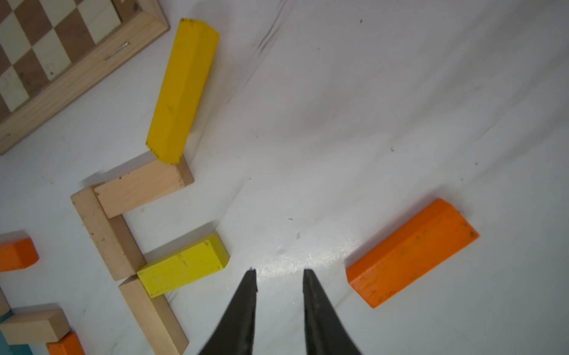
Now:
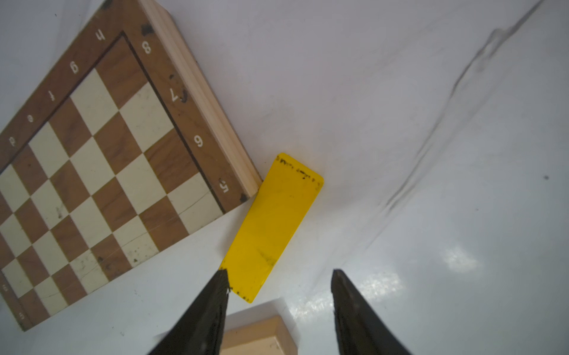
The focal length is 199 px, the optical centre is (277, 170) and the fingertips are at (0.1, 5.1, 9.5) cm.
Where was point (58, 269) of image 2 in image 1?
out of view
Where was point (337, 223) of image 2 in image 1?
[225, 62]
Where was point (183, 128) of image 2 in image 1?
out of view
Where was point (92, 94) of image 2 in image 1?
out of view
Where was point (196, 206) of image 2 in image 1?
[100, 16]
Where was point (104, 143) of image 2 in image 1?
out of view
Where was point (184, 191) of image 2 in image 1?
[90, 2]
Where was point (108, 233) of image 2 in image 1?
[28, 48]
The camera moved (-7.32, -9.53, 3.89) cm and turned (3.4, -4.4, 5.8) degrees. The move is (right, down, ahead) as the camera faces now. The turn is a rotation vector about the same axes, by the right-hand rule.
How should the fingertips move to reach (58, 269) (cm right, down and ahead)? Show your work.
Match in image 1: out of view, so can't triangulate
Estimated depth ≈ 14.4 cm
Right of the camera ≈ -15.9 cm
Down from the camera ≈ 6.8 cm
Offset = (right, down, depth) - fingertips = (-15.9, 6.8, 14.4) - (0.1, 5.1, 9.5) = (-16.0, 1.7, 4.9) cm
Would closing now pinch that exact spot? no
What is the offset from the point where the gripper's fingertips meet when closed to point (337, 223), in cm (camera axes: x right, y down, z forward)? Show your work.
Match in image 1: (225, 62)
Lens distortion: small, but non-square pixels can throw off triangulation
Estimated depth ≈ 12.3 cm
Right of the camera ≈ 3.7 cm
Down from the camera ≈ 3.1 cm
Offset = (right, down, depth) - fingertips = (3.7, 3.1, 12.3) - (0.1, 5.1, 9.5) = (3.6, -2.0, 2.8) cm
Would closing now pinch that exact spot? no
